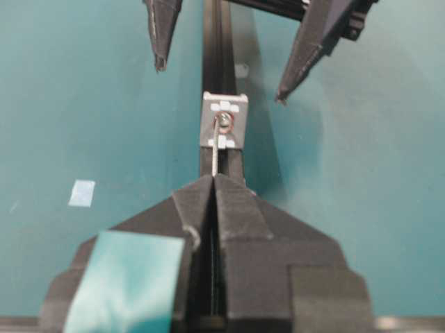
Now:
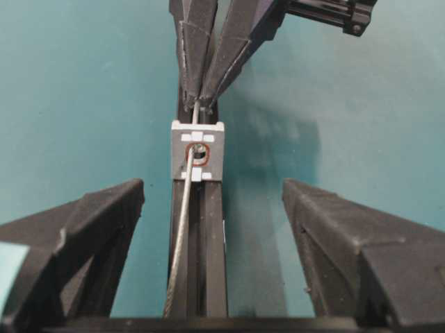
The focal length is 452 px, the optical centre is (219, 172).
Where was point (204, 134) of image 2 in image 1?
[230, 104]
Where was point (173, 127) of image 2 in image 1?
[205, 97]
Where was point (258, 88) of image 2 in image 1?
[267, 82]
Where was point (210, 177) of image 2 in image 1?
[233, 144]
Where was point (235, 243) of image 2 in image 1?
hidden
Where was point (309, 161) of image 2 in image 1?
[315, 145]
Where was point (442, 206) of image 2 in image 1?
[433, 186]
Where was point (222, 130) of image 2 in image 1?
[245, 101]
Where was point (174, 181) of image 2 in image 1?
[201, 148]
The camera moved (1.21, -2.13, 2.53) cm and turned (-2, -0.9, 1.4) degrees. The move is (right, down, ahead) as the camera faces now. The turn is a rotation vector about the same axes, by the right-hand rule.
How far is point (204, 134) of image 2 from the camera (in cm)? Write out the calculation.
Match in image 1: (230, 104)
Lens distortion: small
Without the rotation = (230, 104) rotated by (2, 0.9, -1.4) degrees = (235, 87)
Parallax in y = 87 - 134 = -47 px
Pixels from centre = 87 - 172 = -85 px
Depth = (focal length · move down - pixels from centre · move ahead) / parallax = (452 · (-2.13) - (-85) · 2.53) / (-47) = (-962.76 - (-215.05)) / (-47) = -747.71 / (-47) = 15.9 cm
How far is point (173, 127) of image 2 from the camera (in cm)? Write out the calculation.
Match in image 1: (205, 97)
Lens distortion: small
Without the rotation = (205, 97) rotated by (2, 0.9, -1.4) degrees = (210, 81)
Parallax in y = 81 - 127 = -46 px
Pixels from centre = 81 - 172 = -91 px
Depth = (focal length · move down - pixels from centre · move ahead) / parallax = (452 · (-2.13) - (-91) · 2.53) / (-46) = (-962.76 - (-230.23)) / (-46) = -732.53 / (-46) = 15.9 cm
